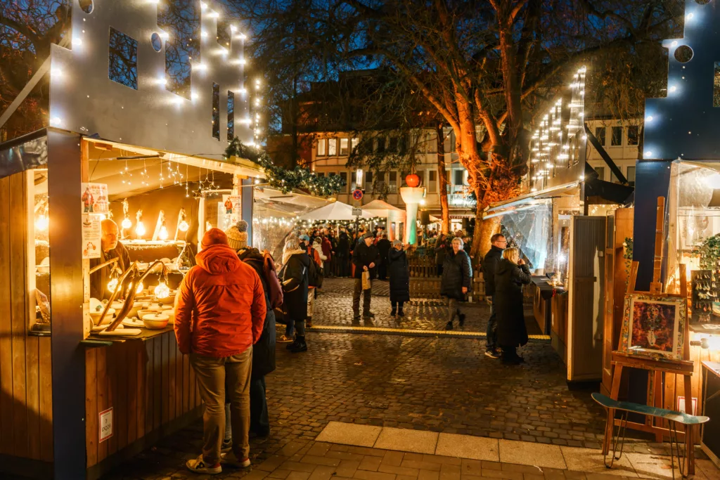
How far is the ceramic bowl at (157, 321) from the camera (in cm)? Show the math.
Opposite edges: (142, 320), (168, 319)
Physical span ≈ 24.8 cm
Span in pixels = √((168 − 142)² + (320 − 319)²) = 26 px
Focal length ≈ 510 px
Depth = focal length × physical span ÷ span in pixels = 510 × 24.8 ÷ 26 = 486.5 cm
